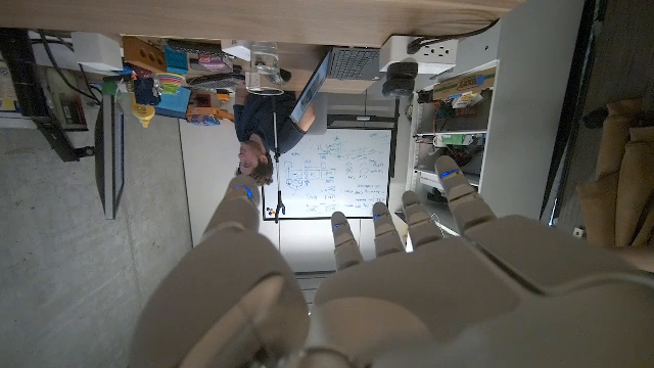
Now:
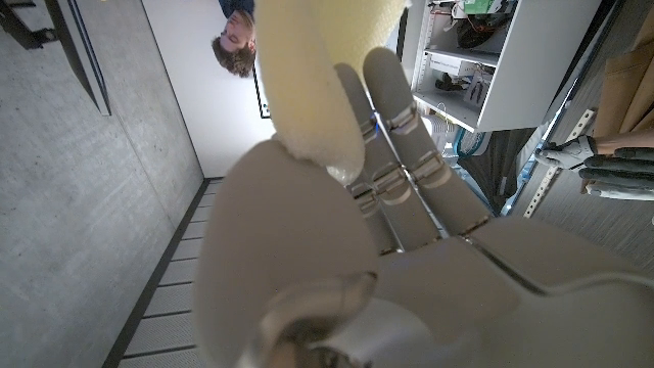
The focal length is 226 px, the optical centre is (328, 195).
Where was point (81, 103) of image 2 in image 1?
[95, 203]
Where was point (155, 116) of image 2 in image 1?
[163, 214]
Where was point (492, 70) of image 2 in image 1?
[475, 187]
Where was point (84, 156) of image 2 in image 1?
[77, 253]
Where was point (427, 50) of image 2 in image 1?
[416, 169]
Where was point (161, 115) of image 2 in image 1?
[169, 213]
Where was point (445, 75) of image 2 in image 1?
[434, 189]
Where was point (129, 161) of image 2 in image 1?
[122, 258]
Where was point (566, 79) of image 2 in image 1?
[546, 199]
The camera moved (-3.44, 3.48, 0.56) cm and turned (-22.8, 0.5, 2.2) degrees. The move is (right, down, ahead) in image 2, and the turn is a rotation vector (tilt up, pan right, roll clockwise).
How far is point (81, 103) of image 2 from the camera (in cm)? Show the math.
Same point in image 1: (95, 203)
Lens distortion: small, but non-square pixels can throw off triangulation
Depth by eye ≈ 115.3 cm
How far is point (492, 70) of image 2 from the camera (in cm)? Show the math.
Same point in image 1: (475, 187)
Lens distortion: small, but non-square pixels can throw off triangulation
Depth by eye ≈ 145.2 cm
